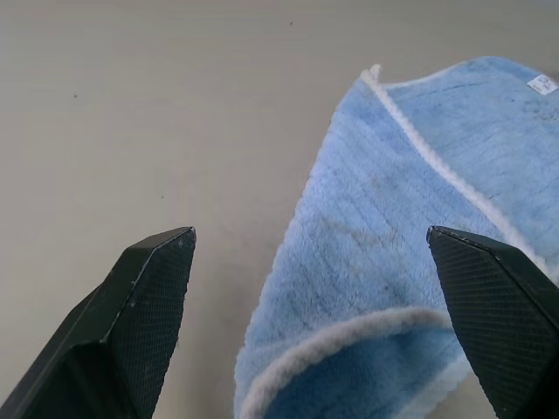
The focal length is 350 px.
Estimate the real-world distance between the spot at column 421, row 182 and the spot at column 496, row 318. Estimated: 10.3 centimeters.
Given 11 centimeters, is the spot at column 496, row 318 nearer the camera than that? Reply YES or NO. YES
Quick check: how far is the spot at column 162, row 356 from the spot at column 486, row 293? Somewhere around 7.4 centimeters.
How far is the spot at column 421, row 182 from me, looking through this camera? Maybe 16.6 centimeters.
